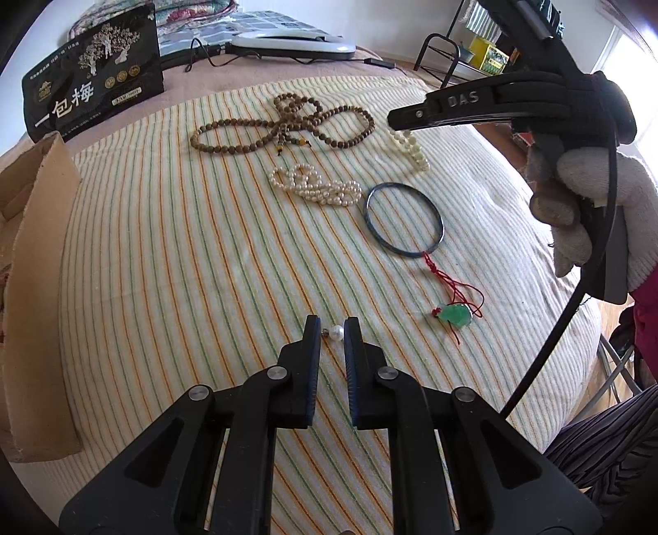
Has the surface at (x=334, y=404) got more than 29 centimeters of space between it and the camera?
No.
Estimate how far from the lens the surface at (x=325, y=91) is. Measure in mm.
272 millimeters, roughly.
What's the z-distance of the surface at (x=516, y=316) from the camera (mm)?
It's about 169 millimeters away.
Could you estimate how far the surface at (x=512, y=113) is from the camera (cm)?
Somewhere near 8.1 centimeters.
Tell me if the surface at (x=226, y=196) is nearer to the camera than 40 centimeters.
Yes.
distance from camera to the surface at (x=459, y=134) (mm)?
The camera is 294 millimeters from the surface at (x=459, y=134).
